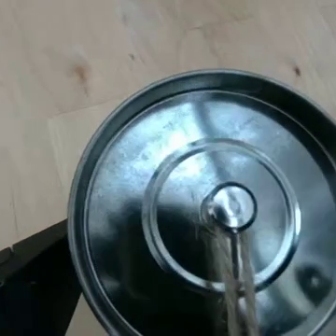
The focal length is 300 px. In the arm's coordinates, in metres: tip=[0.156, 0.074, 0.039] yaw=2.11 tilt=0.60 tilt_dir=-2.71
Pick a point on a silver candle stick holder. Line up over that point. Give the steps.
Silver candle stick holder: at (224, 205)
Where the gripper would land: (204, 221)
Gap right in the image ≈ 0.002 m
Gap up in the image ≈ 0.003 m
Image right, in the arm's axes = (cos(yaw), sin(yaw)) = (cos(2.11), sin(2.11)) = (-0.513, 0.858)
Image up, in the arm's axes = (-sin(yaw), cos(yaw)) = (-0.858, -0.513)
Move = gap right * image right + gap up * image up = 0.002 * (-0.513, 0.858) + 0.003 * (-0.858, -0.513) = (-0.004, 0.000) m
Target = tip + move = (0.156, 0.074) + (-0.004, 0.000) = (0.152, 0.074) m
Length of the move = sqrt((-0.004)^2 + 0.000^2) = 0.004 m
Lined up before the move (within 0.02 m)? 0.004 < 0.02, so yes
